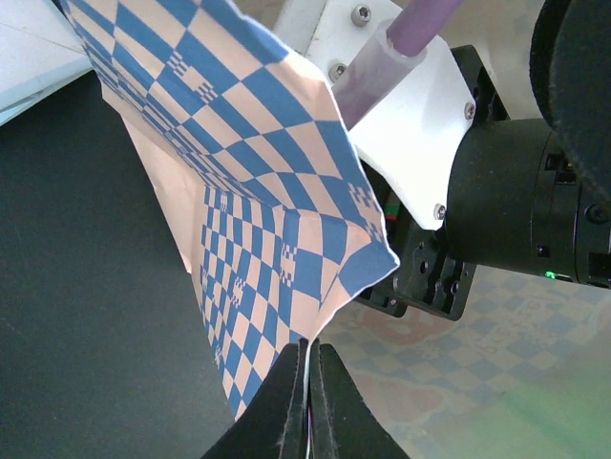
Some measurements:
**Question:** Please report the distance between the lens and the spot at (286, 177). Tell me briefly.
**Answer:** Approximately 11.8 centimeters.

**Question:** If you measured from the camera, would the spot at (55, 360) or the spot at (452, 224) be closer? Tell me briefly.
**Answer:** The spot at (452, 224).

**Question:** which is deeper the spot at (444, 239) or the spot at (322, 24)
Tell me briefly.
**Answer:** The spot at (444, 239), I'd say.

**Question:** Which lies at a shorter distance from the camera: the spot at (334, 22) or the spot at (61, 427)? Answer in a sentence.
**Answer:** It's the spot at (334, 22).

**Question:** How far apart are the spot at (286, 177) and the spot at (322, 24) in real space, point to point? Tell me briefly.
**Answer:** 4.5 centimeters or so.

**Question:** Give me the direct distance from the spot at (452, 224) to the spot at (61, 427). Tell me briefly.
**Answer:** Close to 32.7 centimeters.

